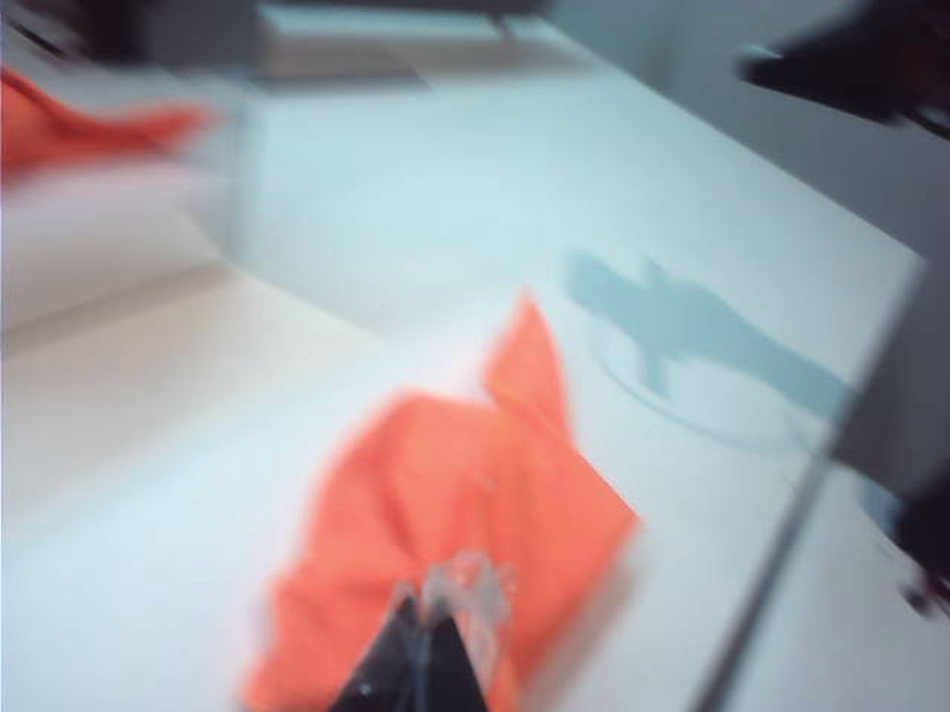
Measured from the fingertips, the cloth at x=462, y=519 is 0.184m away.
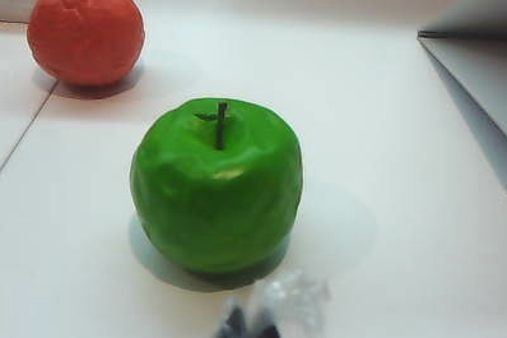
Measured from the fingertips, the orange fruit at x=85, y=32 is 0.308m away.
